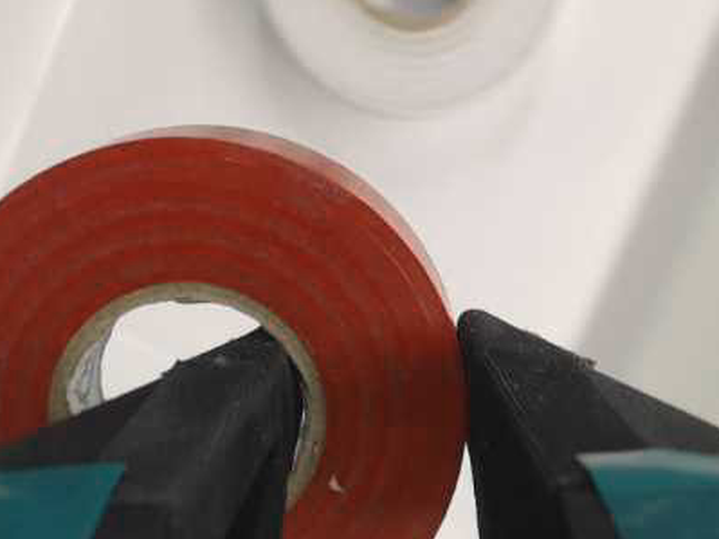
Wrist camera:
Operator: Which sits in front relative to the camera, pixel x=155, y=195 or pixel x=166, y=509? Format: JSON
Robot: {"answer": "pixel x=166, y=509"}
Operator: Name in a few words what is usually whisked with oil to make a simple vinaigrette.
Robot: vinegar
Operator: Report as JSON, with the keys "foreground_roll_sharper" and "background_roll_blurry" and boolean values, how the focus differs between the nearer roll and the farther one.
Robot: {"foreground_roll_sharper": true, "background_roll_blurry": true}
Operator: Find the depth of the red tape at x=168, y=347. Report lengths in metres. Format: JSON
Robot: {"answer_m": 0.315}
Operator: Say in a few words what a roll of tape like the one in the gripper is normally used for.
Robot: sticking or sealing things together
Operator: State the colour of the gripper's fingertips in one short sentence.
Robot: The gripper's fingertips are black.
